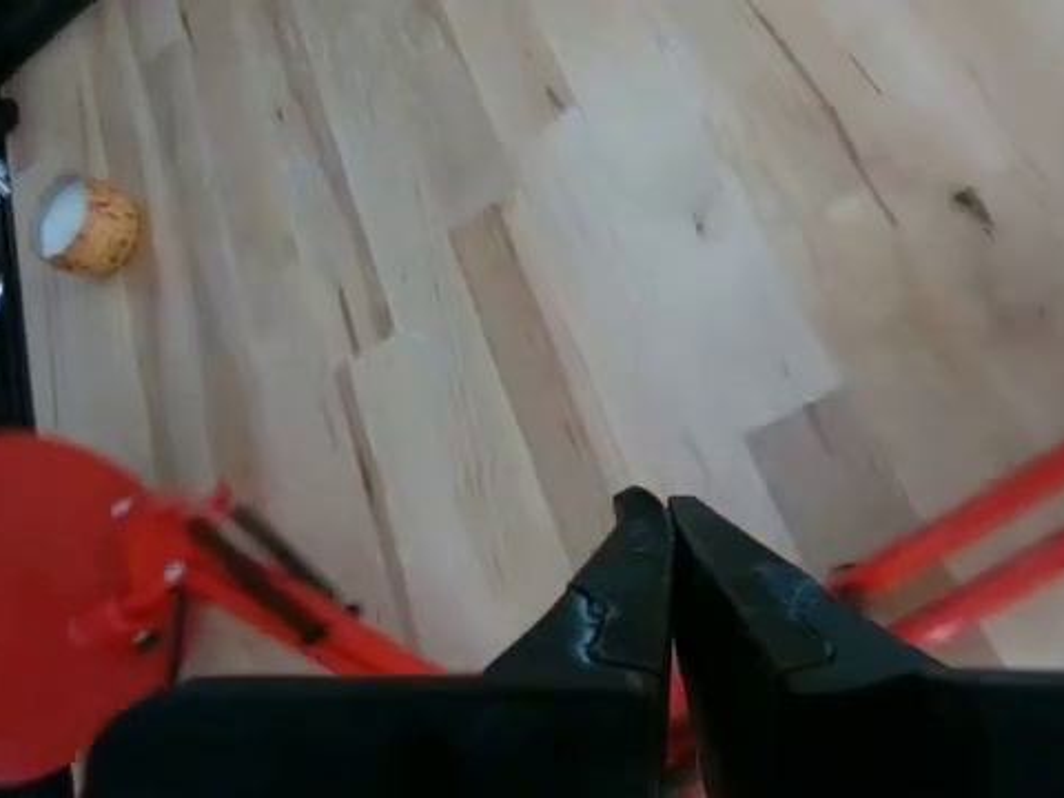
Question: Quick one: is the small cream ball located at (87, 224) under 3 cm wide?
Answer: No

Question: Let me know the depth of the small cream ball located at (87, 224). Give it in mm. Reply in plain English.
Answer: The estimated depth of the small cream ball located at (87, 224) from the camera is 426 mm.

